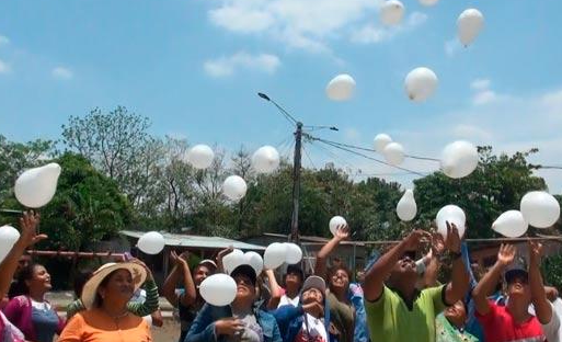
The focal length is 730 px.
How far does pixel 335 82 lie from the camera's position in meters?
6.32

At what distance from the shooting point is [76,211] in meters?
25.4

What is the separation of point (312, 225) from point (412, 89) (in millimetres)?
30986

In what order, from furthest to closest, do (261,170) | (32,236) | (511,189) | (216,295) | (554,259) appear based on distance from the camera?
1. (511,189)
2. (554,259)
3. (261,170)
4. (216,295)
5. (32,236)

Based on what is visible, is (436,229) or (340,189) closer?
(436,229)

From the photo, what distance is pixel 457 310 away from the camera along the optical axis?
4696 millimetres

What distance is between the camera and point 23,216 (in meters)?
3.55

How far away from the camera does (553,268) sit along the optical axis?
14584mm

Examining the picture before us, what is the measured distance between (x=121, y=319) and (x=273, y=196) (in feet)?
112

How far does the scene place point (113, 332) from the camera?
12.0ft

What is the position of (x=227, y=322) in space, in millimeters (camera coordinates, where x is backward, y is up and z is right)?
(-4017, -835, -296)

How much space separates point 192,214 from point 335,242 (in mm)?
36746

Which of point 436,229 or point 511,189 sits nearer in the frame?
point 436,229

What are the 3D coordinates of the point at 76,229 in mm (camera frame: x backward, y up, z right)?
(-25410, -2048, -7158)

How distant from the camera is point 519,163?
32.9 m

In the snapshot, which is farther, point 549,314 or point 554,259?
point 554,259

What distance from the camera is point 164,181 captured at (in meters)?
41.1

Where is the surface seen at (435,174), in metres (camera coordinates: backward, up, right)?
(-35.97, -0.19, 7.58)

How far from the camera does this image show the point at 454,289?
406 centimetres

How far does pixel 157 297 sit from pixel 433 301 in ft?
5.94

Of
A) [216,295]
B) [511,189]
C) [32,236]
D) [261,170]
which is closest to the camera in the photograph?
[32,236]

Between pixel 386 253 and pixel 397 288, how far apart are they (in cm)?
41

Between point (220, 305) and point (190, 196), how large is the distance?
37772 mm
